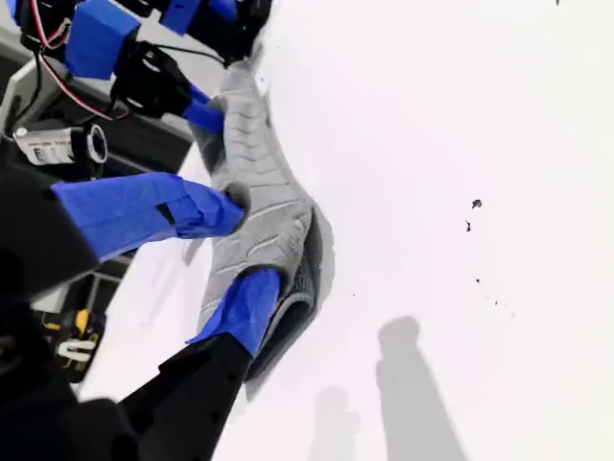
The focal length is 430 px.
What's the depth of point (403,256) in this frame?
Answer: Approx. 17.8 cm.
Say the depth of point (474,174).
Answer: Approx. 16.0 cm.
What depth would a depth sensor at the camera report for point (436,34)?
Answer: Approx. 21.3 cm.
Would you say point (324,32) or point (383,317) is farther from the camera?
Answer: Point (324,32).
Which object, point (315,158) or point (133,312), has more distance to the camera?
Answer: Point (133,312).
How far is point (315,158) to point (474,174)?
Answer: Approx. 14.3 cm.
